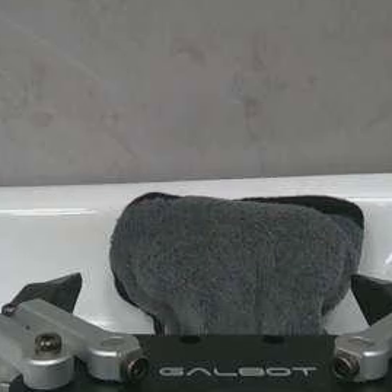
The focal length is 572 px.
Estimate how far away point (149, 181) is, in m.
0.294
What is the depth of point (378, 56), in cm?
26.1
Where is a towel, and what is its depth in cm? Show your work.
Position in the image: (229, 266)
Opposite edges: (109, 263), (357, 267)
Span in the image = √((357 − 109)² + (267 − 263)²) = 248 px
True span ≈ 10.4 cm
Distance from the camera = focal length × true span ÷ span in the image = 572 × 10.4 ÷ 248 = 24.0 cm
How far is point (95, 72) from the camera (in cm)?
26.8
